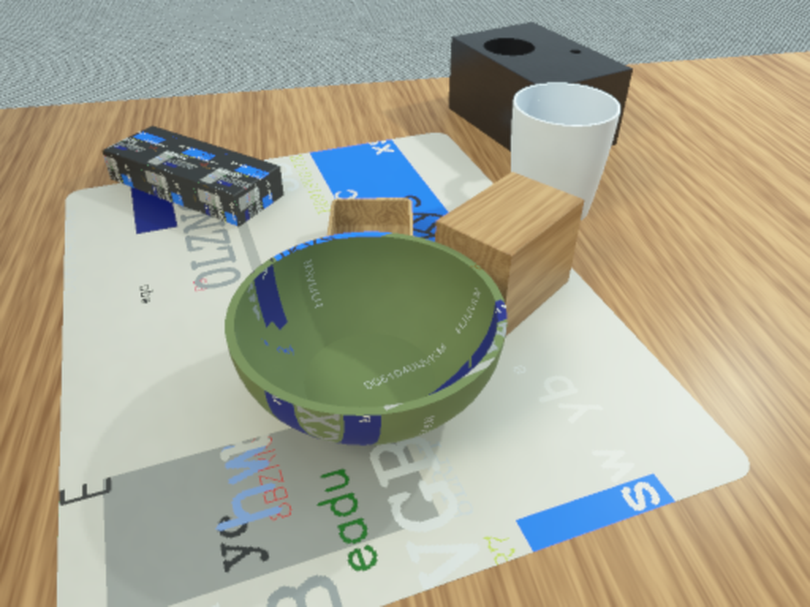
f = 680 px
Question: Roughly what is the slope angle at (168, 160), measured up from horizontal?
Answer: roughly 0°

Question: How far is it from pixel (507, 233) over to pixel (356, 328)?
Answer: roughly 10.0 cm

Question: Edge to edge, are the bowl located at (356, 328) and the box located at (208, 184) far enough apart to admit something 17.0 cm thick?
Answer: no

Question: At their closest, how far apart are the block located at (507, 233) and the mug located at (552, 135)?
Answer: roughly 3.9 cm

